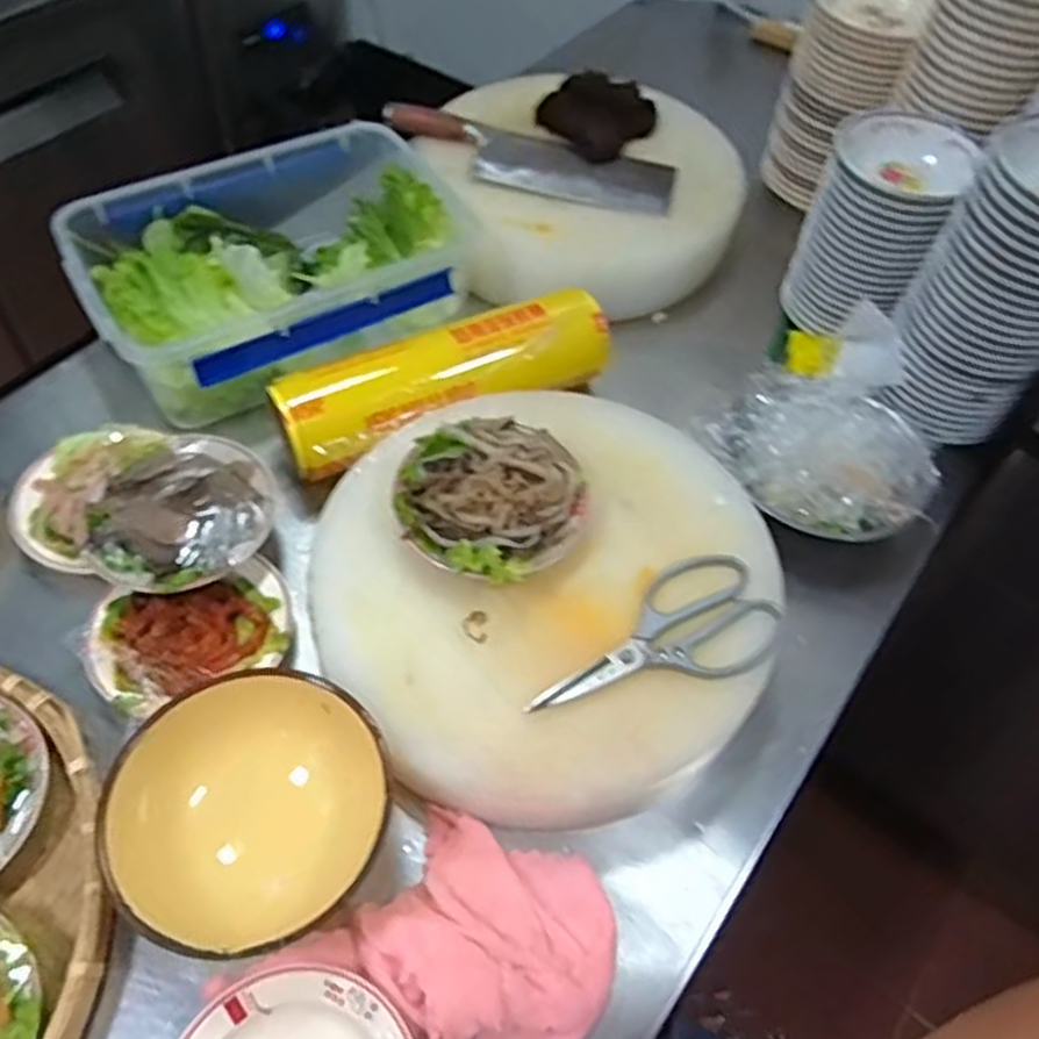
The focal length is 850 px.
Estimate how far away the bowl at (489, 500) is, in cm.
69.2
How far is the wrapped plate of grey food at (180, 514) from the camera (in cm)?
72.2
